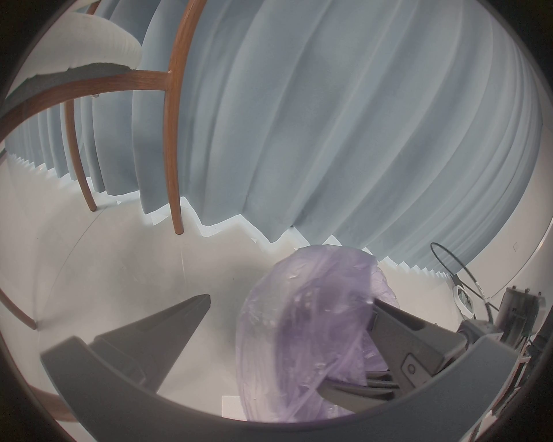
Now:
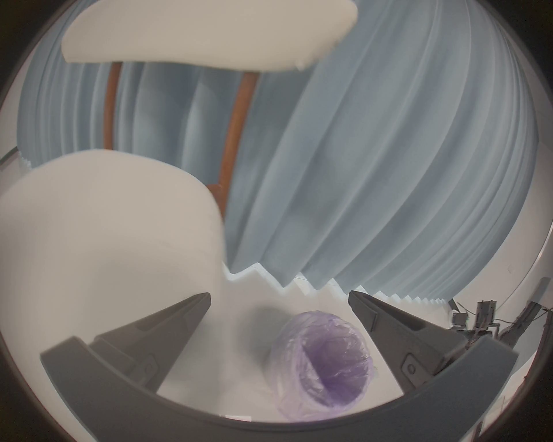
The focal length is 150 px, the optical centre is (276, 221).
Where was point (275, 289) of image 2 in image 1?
[263, 248]
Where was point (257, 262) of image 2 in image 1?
[239, 213]
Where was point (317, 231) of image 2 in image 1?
[312, 149]
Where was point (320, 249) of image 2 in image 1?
[317, 192]
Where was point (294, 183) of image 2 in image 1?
[276, 86]
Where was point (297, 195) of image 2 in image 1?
[283, 107]
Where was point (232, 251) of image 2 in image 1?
[202, 192]
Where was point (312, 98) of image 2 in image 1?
out of view
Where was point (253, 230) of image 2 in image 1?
[222, 151]
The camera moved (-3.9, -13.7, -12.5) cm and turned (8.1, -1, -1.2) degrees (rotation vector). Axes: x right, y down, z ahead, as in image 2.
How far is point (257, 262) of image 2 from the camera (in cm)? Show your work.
In image 1: (239, 213)
Lens distortion: small
Without the rotation = (239, 213) rotated by (-8.1, 1, 1.2) degrees = (242, 233)
Parallax in y = 233 − 262 = -29 px
Pixels from centre = 233 − 221 = 12 px
Depth = (focal length × move down − pixels from centre × move ahead) / parallax = (150 × (-13.7) − 12 × (-12.5)) / (-29) = (-2055 − (-150)) / (-29) = -1905 / (-29) = 65.7 cm
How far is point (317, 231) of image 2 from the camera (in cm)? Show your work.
In image 1: (312, 149)
Lens distortion: too large to triangulate
Depth ≈ 43.4 cm
